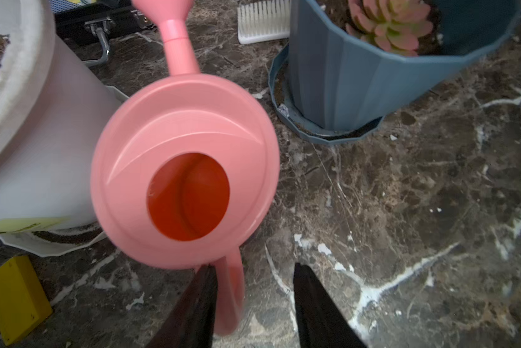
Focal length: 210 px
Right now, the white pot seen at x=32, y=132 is 14 centimeters from the gripper tips.
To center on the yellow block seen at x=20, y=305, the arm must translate left.
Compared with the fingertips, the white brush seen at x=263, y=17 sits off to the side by 1 centimeter to the right.
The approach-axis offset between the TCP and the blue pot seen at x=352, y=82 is 8 centimeters.
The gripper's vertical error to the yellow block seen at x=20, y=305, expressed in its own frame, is 10 centimeters down.
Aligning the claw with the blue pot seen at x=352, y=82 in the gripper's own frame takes 6 centimeters to the right and 7 centimeters up.
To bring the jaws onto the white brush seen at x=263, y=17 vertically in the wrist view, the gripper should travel 11 centimeters up.
